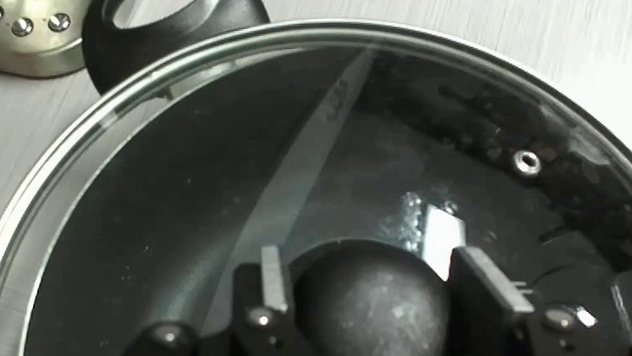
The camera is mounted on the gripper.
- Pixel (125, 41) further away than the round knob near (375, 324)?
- Yep
